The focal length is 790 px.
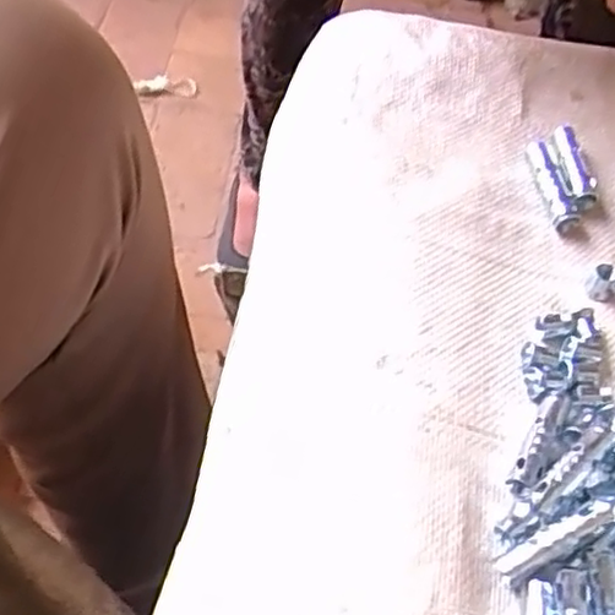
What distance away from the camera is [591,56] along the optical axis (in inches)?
15.62

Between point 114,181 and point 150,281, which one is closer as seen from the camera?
point 114,181

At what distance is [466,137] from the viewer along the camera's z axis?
0.362 meters

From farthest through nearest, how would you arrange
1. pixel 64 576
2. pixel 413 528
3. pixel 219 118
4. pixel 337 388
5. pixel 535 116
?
pixel 219 118, pixel 64 576, pixel 535 116, pixel 337 388, pixel 413 528

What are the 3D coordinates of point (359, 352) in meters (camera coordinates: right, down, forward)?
(0.019, 0.016, 0.288)

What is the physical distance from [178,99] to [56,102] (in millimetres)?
752

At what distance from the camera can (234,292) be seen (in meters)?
0.739

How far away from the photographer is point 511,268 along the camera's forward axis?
1.077 feet

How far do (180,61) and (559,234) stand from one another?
883mm

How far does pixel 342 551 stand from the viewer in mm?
254

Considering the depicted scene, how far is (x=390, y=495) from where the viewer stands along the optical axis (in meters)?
0.260

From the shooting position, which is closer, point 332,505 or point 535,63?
point 332,505

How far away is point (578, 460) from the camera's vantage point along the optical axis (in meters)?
0.261

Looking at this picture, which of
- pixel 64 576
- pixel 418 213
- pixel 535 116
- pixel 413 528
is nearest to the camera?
pixel 413 528

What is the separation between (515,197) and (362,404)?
0.420 feet

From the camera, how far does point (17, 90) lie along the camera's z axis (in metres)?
0.348

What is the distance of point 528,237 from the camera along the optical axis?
33.8cm

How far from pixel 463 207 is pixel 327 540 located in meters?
0.153

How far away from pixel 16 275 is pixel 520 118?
247 mm

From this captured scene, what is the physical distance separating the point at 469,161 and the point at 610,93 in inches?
3.61

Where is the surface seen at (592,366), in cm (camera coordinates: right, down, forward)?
(10.8, 2.2, 29.6)

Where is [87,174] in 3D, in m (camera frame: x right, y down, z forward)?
(-0.102, -0.061, 0.370)
